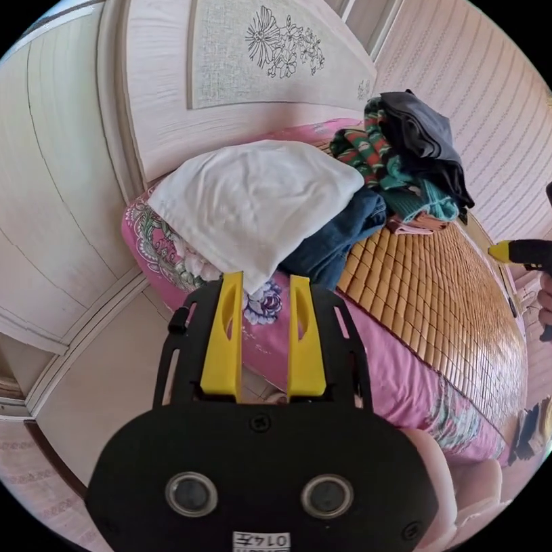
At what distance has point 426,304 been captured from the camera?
0.402m

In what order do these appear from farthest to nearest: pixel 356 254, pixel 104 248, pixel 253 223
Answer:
pixel 104 248 > pixel 356 254 > pixel 253 223

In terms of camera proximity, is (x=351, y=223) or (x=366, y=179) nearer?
(x=351, y=223)

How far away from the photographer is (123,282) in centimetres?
74.6

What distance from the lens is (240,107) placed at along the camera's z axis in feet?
1.606

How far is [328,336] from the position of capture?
8.0cm

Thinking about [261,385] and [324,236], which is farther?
[261,385]

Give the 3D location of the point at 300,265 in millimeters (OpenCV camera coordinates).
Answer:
(47, -20, 360)

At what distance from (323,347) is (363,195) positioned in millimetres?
453

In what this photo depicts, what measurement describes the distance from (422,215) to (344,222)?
0.318 meters

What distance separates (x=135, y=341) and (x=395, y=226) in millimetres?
1108

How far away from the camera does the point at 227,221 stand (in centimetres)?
32.3

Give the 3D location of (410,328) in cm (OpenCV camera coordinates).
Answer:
(29.8, 11.5, 35.5)

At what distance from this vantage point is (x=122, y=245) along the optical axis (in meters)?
0.633

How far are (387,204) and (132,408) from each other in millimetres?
1209

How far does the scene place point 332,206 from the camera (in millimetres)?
366

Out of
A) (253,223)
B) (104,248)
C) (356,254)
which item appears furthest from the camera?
(104,248)

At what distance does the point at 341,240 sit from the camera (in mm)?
364

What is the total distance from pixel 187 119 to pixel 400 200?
2.126ft

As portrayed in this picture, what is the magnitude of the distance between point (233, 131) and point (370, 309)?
70.5 centimetres

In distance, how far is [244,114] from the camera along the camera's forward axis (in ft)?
1.736

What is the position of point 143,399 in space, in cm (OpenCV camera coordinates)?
(-55.0, 52.6, 57.8)
